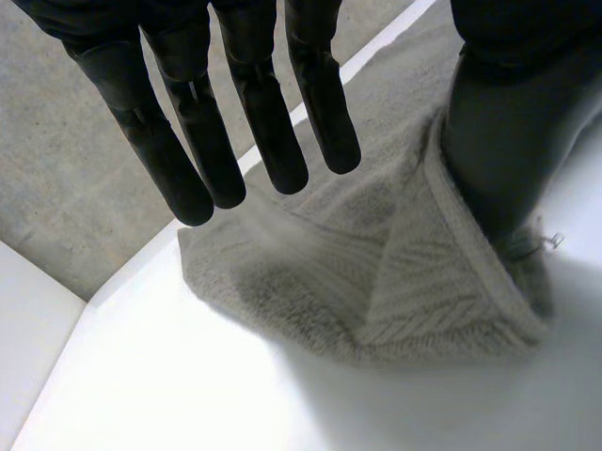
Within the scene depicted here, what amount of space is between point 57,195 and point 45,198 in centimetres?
1.8

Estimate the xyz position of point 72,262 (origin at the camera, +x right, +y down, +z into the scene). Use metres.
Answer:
(-0.400, 0.060, 0.641)

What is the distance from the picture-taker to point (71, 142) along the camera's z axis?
588mm

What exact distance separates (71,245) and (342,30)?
2.005 ft

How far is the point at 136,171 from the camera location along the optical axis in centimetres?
63.5

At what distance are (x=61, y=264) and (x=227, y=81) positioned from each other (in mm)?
426

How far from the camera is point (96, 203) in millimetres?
629

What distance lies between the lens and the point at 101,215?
0.638 m

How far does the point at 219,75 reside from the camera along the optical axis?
62.3 centimetres

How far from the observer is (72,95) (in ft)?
1.865

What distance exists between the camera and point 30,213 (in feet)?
1.964

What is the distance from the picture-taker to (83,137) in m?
0.591

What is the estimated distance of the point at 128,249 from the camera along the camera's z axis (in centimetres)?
66.7

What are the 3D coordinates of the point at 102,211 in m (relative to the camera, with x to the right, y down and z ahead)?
(-0.345, -0.029, 0.637)

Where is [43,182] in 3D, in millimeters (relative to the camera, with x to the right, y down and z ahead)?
(-418, -75, 593)
